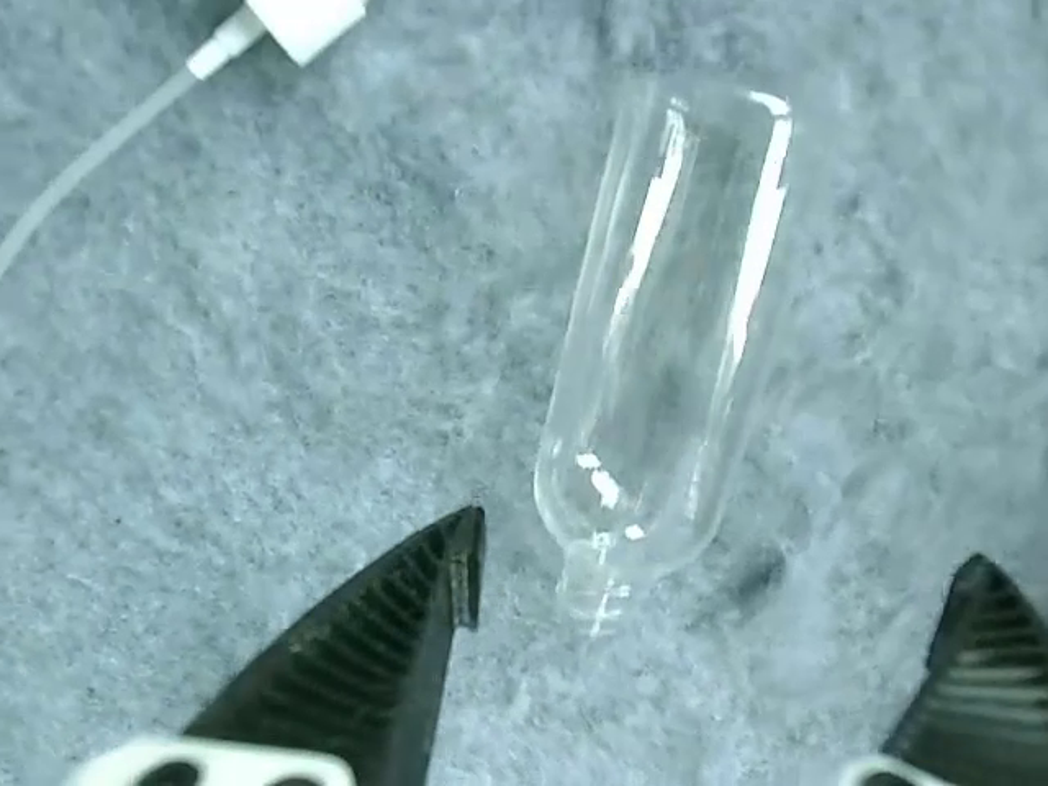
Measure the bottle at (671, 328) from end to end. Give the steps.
Actual span: about 13.2 cm
Edge pixels: (599, 633), (729, 88)
Span in the image = sqrt((729 - 599)^2 + (633 - 88)^2) = 560 px
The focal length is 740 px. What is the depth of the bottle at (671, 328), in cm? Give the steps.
Depth = focal length * actual span / span in the image = 740 * 13.2 / 560 = 17.4 cm
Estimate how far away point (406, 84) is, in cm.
15.5
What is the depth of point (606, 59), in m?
0.156
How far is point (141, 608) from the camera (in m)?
0.179
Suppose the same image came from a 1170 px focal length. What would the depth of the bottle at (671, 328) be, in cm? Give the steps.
Depth = focal length * actual span / span in the image = 1170 * 13.2 / 560 = 27.6 cm
